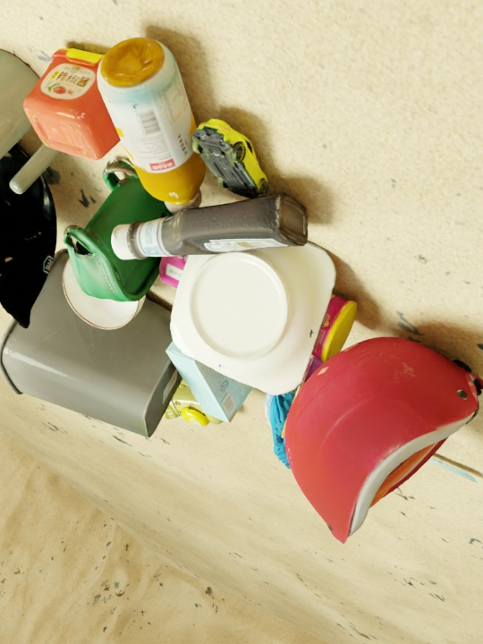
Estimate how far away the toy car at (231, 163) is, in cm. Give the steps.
Edge pixels: (206, 121), (257, 197)
Real size across the line of sight ≈ 8.3 cm
Apparent size = √((257 - 206)² + (197 - 121)²) = 92 px
Focal length ≈ 820 px
Depth = focal length × real size / apparent size = 820 × 8.3 / 92 = 74.0 cm
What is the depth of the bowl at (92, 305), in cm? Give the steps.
Edge pixels: (62, 270), (136, 315)
Real size across the line of sight ≈ 11.4 cm
Apparent size = √((136 - 62)² + (315 - 270)²) = 87 px
Depth = focal length × real size / apparent size = 820 × 11.4 / 87 = 107.4 cm
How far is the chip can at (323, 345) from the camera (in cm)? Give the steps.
Edge pixels: (161, 279), (351, 327)
Real size across the line of sight ≈ 21.1 cm
Apparent size = √((351 - 161)² + (327 - 279)²) = 196 px
Depth = focal length × real size / apparent size = 820 × 21.1 / 196 = 88.3 cm
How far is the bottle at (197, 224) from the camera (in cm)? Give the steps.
Edge pixels: (110, 238), (307, 218)
Real size across the line of sight ≈ 18.9 cm
Apparent size = √((307 - 110)² + (238 - 218)²) = 198 px
Depth = focal length × real size / apparent size = 820 × 18.9 / 198 = 78.3 cm
